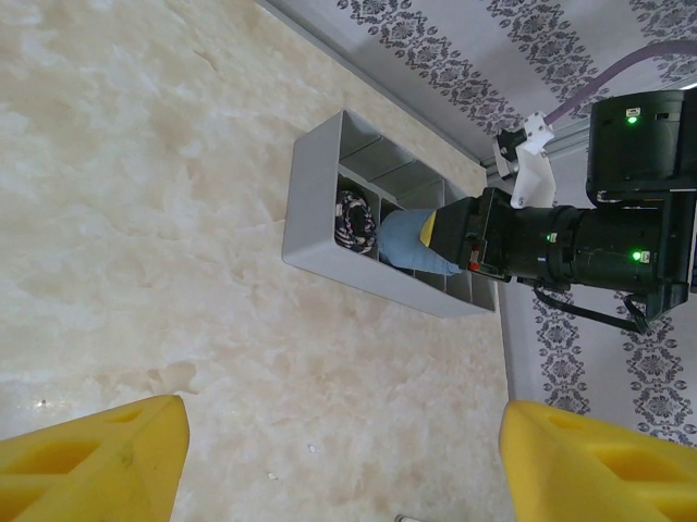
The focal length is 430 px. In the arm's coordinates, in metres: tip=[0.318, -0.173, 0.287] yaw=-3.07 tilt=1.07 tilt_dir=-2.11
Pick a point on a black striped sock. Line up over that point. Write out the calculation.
Black striped sock: at (354, 221)
Going straight down, the gripper lands at: (34, 416)
Error right in the image: about 0.200 m
Error up in the image: about 0.179 m
Image right, in the arm's axes = (cos(yaw), sin(yaw)) = (cos(-3.07), sin(-3.07)) = (-0.997, -0.072)
Image up, in the arm's axes = (-sin(yaw), cos(yaw)) = (0.072, -0.997)
Move = error right * image right + error up * image up = 0.200 * (-0.997, -0.072) + 0.179 * (0.072, -0.997) = (-0.187, -0.193) m
Target = tip + move = (0.318, -0.173) + (-0.187, -0.193) = (0.131, -0.366) m
Length of the move = sqrt((-0.187)^2 + (-0.193)^2) = 0.269 m
Lined up to begin with (within 0.02 m)? 0.269 >= 0.02, so no
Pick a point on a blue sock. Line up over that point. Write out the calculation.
Blue sock: at (405, 241)
Going straight down, the gripper lands at: (34, 416)
Error right in the image: about 0.253 m
Error up in the image: about 0.168 m
Image right, in the arm's axes = (cos(yaw), sin(yaw)) = (cos(-3.07), sin(-3.07)) = (-0.997, -0.072)
Image up, in the arm's axes = (-sin(yaw), cos(yaw)) = (0.072, -0.997)
Move = error right * image right + error up * image up = 0.253 * (-0.997, -0.072) + 0.168 * (0.072, -0.997) = (-0.240, -0.186) m
Target = tip + move = (0.318, -0.173) + (-0.240, -0.186) = (0.078, -0.359) m
Length of the move = sqrt((-0.240)^2 + (-0.186)^2) = 0.304 m
Lined up to begin with (within 0.02 m)? 0.304 >= 0.02, so no
